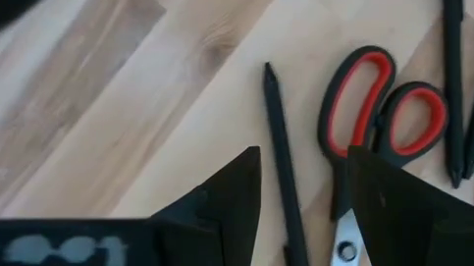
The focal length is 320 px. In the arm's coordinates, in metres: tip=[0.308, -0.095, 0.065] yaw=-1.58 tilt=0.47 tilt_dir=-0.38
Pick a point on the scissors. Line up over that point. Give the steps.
Scissors: at (373, 136)
Going straight down, the gripper lands at: (275, 150)
Error right in the picture ~ 0.057 m
Error up in the picture ~ 0.008 m
Picture right, in the arm's axes = (cos(yaw), sin(yaw)) = (cos(-1.58), sin(-1.58)) = (-0.009, -1.000)
Picture up, in the arm's axes = (-sin(yaw), cos(yaw)) = (1.000, -0.009)
Move = error right * picture right + error up * picture up = 0.057 * (-0.009, -1.000) + 0.008 * (1.000, -0.009) = (0.007, -0.057) m
Target = tip + move = (0.308, -0.095) + (0.007, -0.057) = (0.315, -0.152) m
Distance to move = sqrt(0.007**2 + (-0.057)**2) = 0.057 m
Lined up before the move (within 0.02 m)? 0.057 >= 0.02, so no
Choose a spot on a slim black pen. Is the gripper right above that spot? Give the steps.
Slim black pen: at (294, 249)
Going straight down, the gripper lands at: (275, 150)
Error right in the picture ~ 0.010 m
Error up in the picture ~ -0.054 m
Picture right, in the arm's axes = (cos(yaw), sin(yaw)) = (cos(-1.58), sin(-1.58)) = (-0.009, -1.000)
Picture up, in the arm's axes = (-sin(yaw), cos(yaw)) = (1.000, -0.009)
Move = error right * picture right + error up * picture up = 0.010 * (-0.009, -1.000) + (-0.054) * (1.000, -0.009) = (-0.054, -0.010) m
Target = tip + move = (0.308, -0.095) + (-0.054, -0.010) = (0.254, -0.105) m
Distance to move = sqrt((-0.054)**2 + (-0.010)**2) = 0.055 m
Lined up (within 0.02 m)? 0.055 >= 0.02, so no
